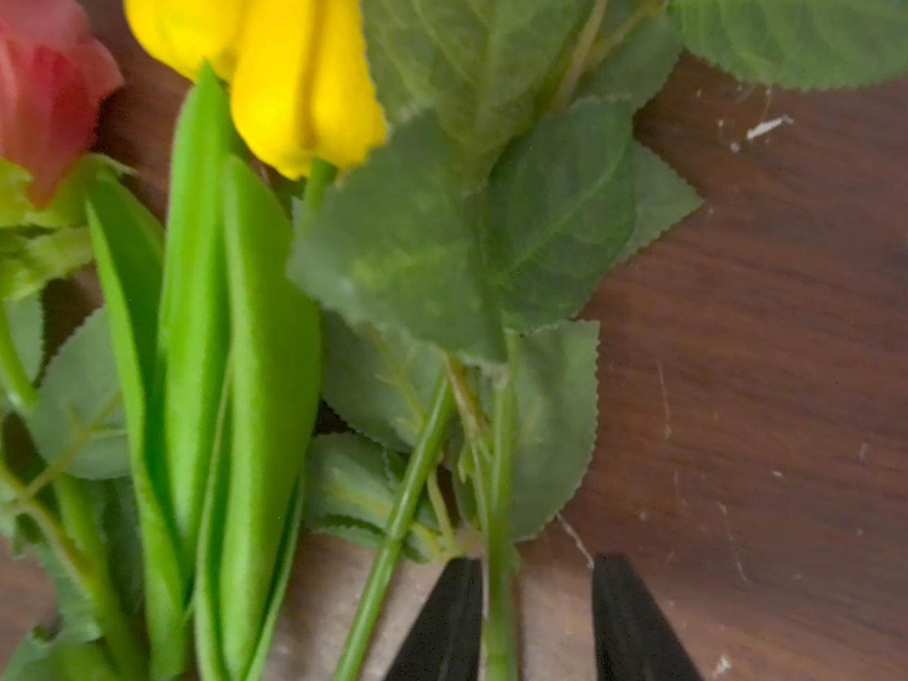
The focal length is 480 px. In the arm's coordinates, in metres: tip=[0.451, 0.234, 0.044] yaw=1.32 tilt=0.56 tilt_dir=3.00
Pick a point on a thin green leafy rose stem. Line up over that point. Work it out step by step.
Thin green leafy rose stem: pixel (439, 411)
Going straight down, the gripper lands at: (514, 559)
Offset right in the picture ≈ -0.016 m
Offset up in the picture ≈ 0.031 m
Picture right, in the arm's axes = (cos(yaw), sin(yaw)) = (cos(1.32), sin(1.32)) = (0.248, 0.969)
Picture up, in the arm's axes = (-sin(yaw), cos(yaw)) = (-0.969, 0.248)
Move = offset right × picture right + offset up × picture up = -0.016 × (0.248, 0.969) + 0.031 × (-0.969, 0.248) = (-0.034, -0.008) m
New position = tip + move = (0.451, 0.234) + (-0.034, -0.008) = (0.417, 0.226) m
Length of the move = √((-0.034)² + (-0.008)²) = 0.035 m
Already lined up (within 0.02 m)? 0.035 ≥ 0.02, so no
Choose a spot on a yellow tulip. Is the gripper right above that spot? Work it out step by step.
Yellow tulip: pixel (306, 108)
Going straight down, the gripper lands at: (514, 559)
Offset right in the picture ≈ -0.037 m
Offset up in the picture ≈ 0.084 m
Picture right, in the arm's axes = (cos(yaw), sin(yaw)) = (cos(1.32), sin(1.32)) = (0.248, 0.969)
Picture up, in the arm's axes = (-sin(yaw), cos(yaw)) = (-0.969, 0.248)
Move = offset right × picture right + offset up × picture up = -0.037 × (0.248, 0.969) + 0.084 × (-0.969, 0.248) = (-0.091, -0.015) m
New position = tip + move = (0.451, 0.234) + (-0.091, -0.015) = (0.360, 0.219) m
Length of the move = √((-0.091)² + (-0.015)²) = 0.092 m
Lined up (within 0.02 m)? 0.092 ≥ 0.02, so no
